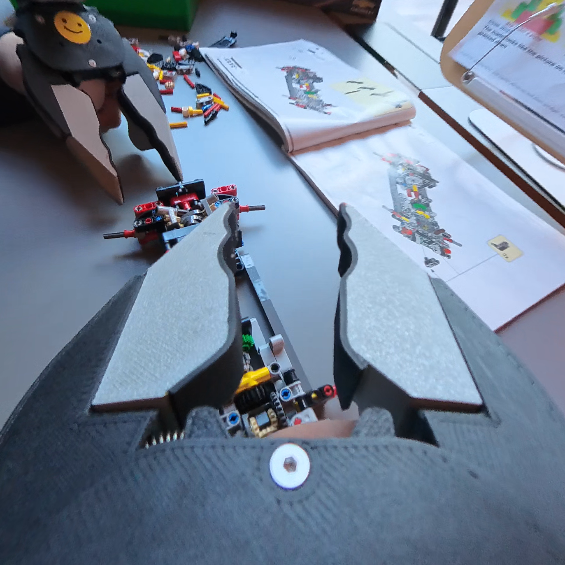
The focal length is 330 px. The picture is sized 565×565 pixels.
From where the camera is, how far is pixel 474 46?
1.148 feet

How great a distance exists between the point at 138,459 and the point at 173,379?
0.016m

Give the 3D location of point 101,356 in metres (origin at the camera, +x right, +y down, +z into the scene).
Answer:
(-0.038, 0.015, 0.074)

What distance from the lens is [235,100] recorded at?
1.346 feet

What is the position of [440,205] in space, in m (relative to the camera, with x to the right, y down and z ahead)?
(0.165, -0.081, 0.334)

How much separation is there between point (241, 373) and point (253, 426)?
0.422 feet

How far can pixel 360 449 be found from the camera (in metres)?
0.056

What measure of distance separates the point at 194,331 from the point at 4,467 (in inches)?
1.44

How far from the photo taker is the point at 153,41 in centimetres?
47.5

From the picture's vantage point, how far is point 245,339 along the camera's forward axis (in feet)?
0.717

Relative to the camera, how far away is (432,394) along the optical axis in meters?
0.067

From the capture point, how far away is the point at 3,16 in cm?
46.5

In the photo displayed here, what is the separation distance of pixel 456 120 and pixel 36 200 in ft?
1.675

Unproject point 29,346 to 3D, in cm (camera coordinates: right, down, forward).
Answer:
(-16.8, 4.0, 23.2)

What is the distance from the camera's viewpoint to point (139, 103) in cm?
28.6

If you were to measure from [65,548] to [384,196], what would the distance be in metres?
0.340

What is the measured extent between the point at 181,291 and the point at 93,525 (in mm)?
50

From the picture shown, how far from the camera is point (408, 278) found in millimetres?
93
